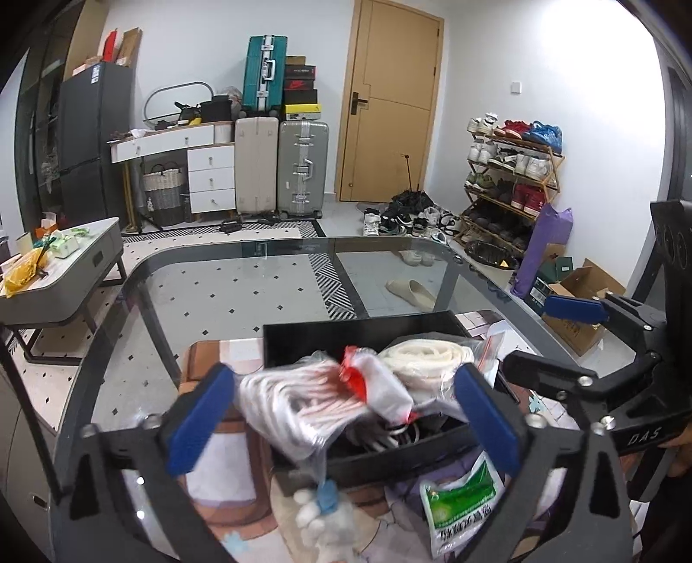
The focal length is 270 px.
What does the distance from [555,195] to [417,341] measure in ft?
5.480

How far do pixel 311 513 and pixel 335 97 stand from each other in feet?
8.247

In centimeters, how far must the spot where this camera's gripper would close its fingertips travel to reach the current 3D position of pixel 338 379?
5.0

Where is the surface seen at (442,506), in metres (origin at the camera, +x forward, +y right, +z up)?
(0.138, 0.073, -0.163)

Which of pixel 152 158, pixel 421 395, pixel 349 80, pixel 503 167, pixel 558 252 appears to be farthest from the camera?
pixel 349 80

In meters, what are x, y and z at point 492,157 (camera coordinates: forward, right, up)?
(1.388, 0.967, 0.850)

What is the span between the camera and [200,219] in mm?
1770

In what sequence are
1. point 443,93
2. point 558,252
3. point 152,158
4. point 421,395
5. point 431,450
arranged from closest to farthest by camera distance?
1. point 431,450
2. point 421,395
3. point 558,252
4. point 152,158
5. point 443,93

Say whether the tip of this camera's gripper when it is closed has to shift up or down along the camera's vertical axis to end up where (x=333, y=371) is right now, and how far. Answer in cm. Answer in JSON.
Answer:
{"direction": "down", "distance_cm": 2.2}

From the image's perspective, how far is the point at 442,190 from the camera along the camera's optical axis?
2379 millimetres

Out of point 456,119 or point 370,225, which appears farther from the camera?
point 456,119

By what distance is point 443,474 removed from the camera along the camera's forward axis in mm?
170

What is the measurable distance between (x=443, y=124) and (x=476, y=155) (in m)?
1.002

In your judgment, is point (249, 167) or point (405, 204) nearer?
point (249, 167)

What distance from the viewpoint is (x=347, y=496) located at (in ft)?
0.506

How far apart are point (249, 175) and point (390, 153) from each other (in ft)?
4.547

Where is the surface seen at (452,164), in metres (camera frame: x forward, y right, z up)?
(2.172, 1.019, 1.165)

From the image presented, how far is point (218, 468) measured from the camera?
157mm

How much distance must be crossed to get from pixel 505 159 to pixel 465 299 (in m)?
1.370

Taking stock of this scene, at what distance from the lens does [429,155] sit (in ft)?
7.924

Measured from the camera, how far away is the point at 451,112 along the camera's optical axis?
200.1 cm

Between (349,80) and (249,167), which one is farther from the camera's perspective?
(349,80)

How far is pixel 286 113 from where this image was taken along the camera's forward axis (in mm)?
1559

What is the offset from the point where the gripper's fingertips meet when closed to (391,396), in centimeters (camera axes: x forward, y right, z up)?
(2.9, 3.0, -3.5)

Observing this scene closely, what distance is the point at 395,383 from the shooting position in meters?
0.160

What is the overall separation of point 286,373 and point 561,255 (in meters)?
1.685

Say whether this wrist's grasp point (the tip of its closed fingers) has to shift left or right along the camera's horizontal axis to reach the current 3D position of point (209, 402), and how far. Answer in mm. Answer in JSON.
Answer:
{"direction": "left", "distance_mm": 47}
